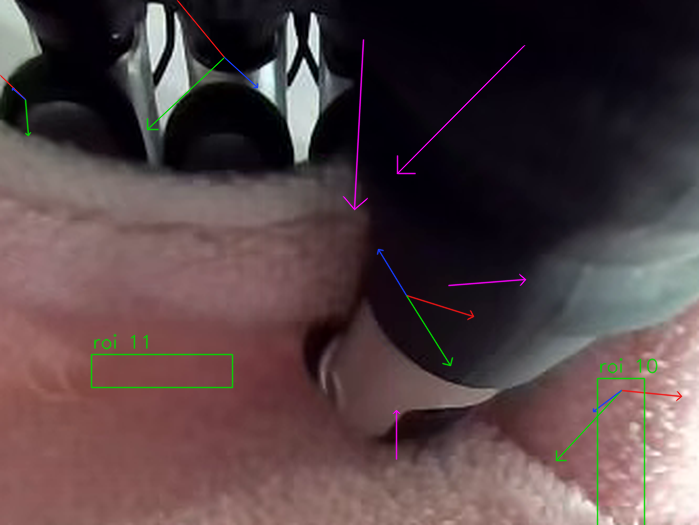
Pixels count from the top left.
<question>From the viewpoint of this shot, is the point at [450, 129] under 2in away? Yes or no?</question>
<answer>No</answer>
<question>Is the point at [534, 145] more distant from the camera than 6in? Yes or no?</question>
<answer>No</answer>
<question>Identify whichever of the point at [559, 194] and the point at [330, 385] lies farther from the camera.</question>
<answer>point at [330, 385]</answer>
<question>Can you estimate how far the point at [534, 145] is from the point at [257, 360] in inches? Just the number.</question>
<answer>2.5</answer>
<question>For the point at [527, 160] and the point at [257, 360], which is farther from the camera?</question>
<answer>point at [257, 360]</answer>
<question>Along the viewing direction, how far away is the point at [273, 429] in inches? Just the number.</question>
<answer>4.0</answer>
